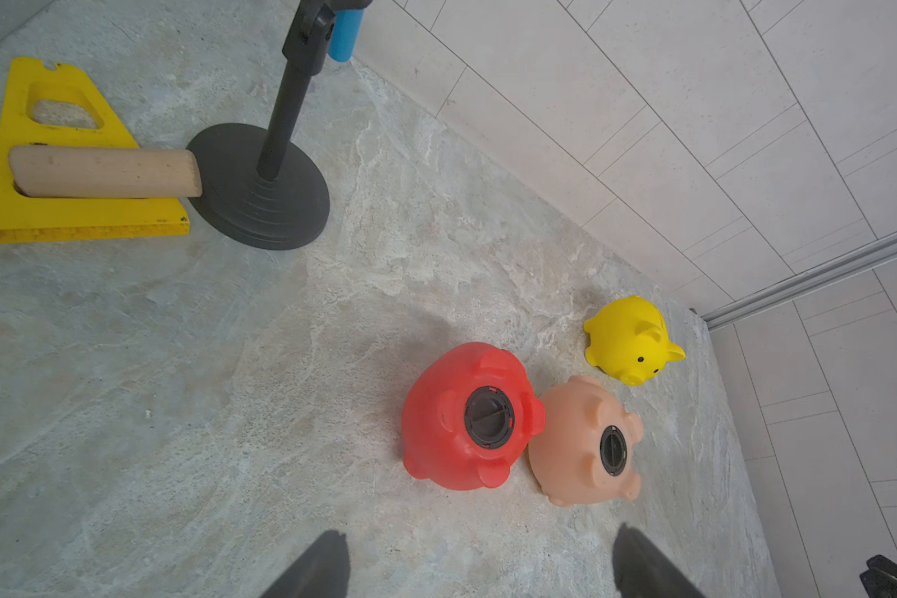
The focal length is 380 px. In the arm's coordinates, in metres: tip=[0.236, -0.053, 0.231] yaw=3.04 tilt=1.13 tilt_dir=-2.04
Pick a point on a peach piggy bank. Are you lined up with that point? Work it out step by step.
Peach piggy bank: pixel (580, 452)
Going straight down, the gripper lands at: (279, 555)
Offset right in the picture ≈ 0.213 m
Offset up in the picture ≈ 0.076 m
Picture right, in the arm's axes = (cos(yaw), sin(yaw)) = (cos(3.04), sin(3.04)) = (-0.995, 0.101)
Picture up, in the arm's axes = (-sin(yaw), cos(yaw)) = (-0.101, -0.995)
Move = offset right × picture right + offset up × picture up = 0.213 × (-0.995, 0.101) + 0.076 × (-0.101, -0.995) = (-0.220, -0.054) m
Goal = tip + move = (0.236, -0.053) + (-0.220, -0.054) = (0.016, -0.107) m
Length of the move = √((-0.220)² + (-0.054)²) = 0.227 m
Lined up (within 0.02 m)? 0.227 ≥ 0.02, so no
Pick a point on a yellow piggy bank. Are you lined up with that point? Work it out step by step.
Yellow piggy bank: pixel (632, 348)
Going straight down, the gripper lands at: (279, 555)
Offset right in the picture ≈ 0.354 m
Offset up in the picture ≈ 0.220 m
Picture right, in the arm's axes = (cos(yaw), sin(yaw)) = (cos(3.04), sin(3.04)) = (-0.995, 0.101)
Picture up, in the arm's axes = (-sin(yaw), cos(yaw)) = (-0.101, -0.995)
Move = offset right × picture right + offset up × picture up = 0.354 × (-0.995, 0.101) + 0.220 × (-0.101, -0.995) = (-0.374, -0.183) m
Goal = tip + move = (0.236, -0.053) + (-0.374, -0.183) = (-0.138, -0.236) m
Length of the move = √((-0.374)² + (-0.183)²) = 0.416 m
Lined up (within 0.02 m)? 0.416 ≥ 0.02, so no
